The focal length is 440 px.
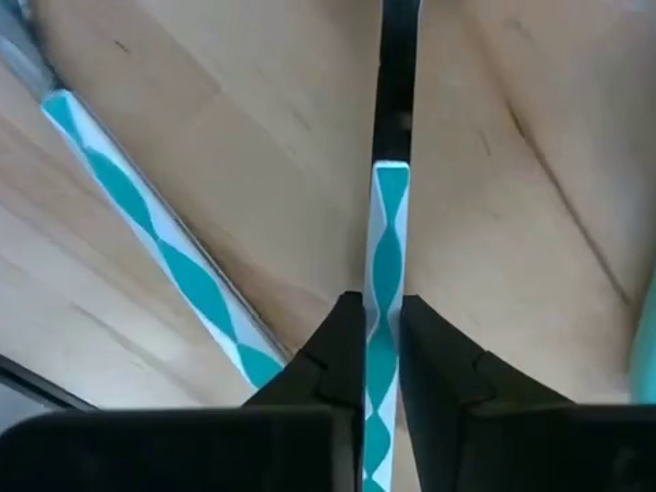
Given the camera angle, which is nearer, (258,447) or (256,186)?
(258,447)

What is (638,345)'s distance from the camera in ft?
0.34

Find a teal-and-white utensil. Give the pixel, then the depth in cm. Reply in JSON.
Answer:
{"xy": [380, 260], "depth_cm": 9.7}

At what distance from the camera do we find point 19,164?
10.9 cm

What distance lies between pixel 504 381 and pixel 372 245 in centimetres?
4.2

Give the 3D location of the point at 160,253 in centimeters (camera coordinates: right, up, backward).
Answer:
(-4.0, -0.2, -10.7)

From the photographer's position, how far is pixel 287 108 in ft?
0.29

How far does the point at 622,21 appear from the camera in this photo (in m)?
0.07

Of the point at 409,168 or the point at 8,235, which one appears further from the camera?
the point at 8,235

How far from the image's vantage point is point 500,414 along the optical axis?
5.4 cm

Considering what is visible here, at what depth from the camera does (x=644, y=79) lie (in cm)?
7.3

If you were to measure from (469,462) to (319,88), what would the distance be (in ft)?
0.22

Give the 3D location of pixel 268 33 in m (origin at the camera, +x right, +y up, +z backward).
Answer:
(-0.011, 0.038, -0.080)

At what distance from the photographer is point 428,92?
0.08 meters

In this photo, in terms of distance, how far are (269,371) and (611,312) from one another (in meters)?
0.09

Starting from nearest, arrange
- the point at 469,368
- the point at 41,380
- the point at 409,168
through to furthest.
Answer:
the point at 469,368, the point at 409,168, the point at 41,380

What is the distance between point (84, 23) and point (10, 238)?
7.1 cm

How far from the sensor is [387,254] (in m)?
0.10
